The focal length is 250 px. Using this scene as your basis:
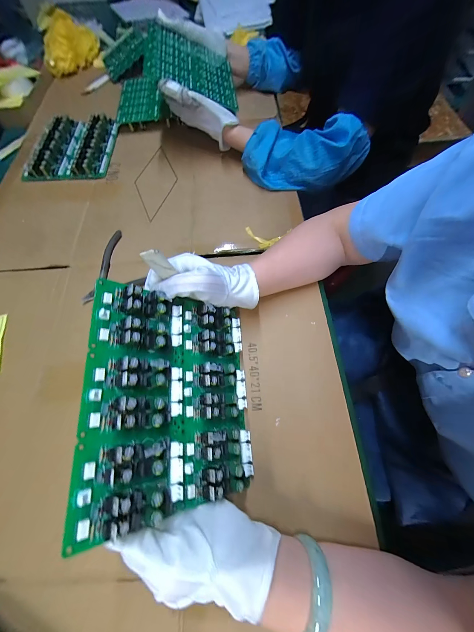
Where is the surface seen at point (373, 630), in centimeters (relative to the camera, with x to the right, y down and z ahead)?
(10.6, 24.4, 19.1)

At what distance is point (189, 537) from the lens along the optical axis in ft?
0.635

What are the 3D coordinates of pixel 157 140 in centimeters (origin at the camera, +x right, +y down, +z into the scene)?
(-18.6, -41.3, 57.8)

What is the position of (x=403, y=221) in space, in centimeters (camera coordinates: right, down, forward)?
(18.6, -10.6, 27.4)

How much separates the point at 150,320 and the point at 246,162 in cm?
38.4

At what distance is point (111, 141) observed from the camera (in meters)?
0.557

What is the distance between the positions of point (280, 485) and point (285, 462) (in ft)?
0.078

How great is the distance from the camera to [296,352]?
1.126 feet

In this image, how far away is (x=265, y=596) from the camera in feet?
0.589

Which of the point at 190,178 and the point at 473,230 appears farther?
the point at 190,178

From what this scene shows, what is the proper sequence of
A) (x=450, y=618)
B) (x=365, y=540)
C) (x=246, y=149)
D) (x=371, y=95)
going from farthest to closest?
(x=371, y=95)
(x=246, y=149)
(x=365, y=540)
(x=450, y=618)

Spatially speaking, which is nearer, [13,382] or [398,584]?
[398,584]

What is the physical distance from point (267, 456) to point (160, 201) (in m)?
0.474

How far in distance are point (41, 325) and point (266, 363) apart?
1.140ft

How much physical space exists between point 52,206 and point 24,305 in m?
0.214

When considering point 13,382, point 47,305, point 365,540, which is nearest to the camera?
point 365,540

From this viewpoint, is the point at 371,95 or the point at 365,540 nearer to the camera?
the point at 365,540

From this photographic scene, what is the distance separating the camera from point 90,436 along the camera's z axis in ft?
0.636

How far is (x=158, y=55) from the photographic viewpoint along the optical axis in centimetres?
45.5

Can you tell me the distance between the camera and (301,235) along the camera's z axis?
353 mm

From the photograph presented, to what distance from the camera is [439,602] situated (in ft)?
0.680

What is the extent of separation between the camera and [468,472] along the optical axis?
25.0cm

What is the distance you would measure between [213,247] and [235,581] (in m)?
0.402
